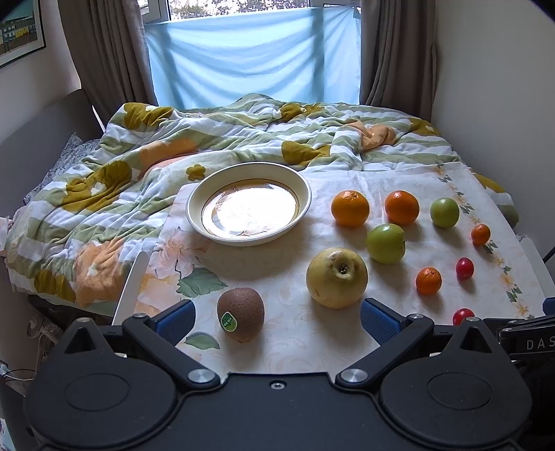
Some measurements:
which direction does the large yellow apple need to be dragged to reach the cream plate @ column 247, row 204, right or left?
(A) left
(B) right
A
Compared with 16cm, is the large yellow apple narrower?
(A) Yes
(B) No
A
Does the kiwi have a width above 3cm?
(A) No
(B) Yes
B
Moving the large yellow apple toward the kiwi: is that a move to the left or to the right in this view?
(A) left
(B) right
A
If the robot picked up the cream plate @ column 247, row 204 and carried it over to the large yellow apple, would it move up or down in the image?
(A) down
(B) up
A
I need the image direction: is the cream plate @ column 247, row 204 up or down from the kiwi in this shot?
(A) down
(B) up
B
compared to the cream plate @ column 247, row 204, is the kiwi closer to or farther from the camera?
(A) farther
(B) closer
B
Does the cream plate @ column 247, row 204 lie closer to the camera than the large yellow apple, or farther from it?
(A) farther
(B) closer
A
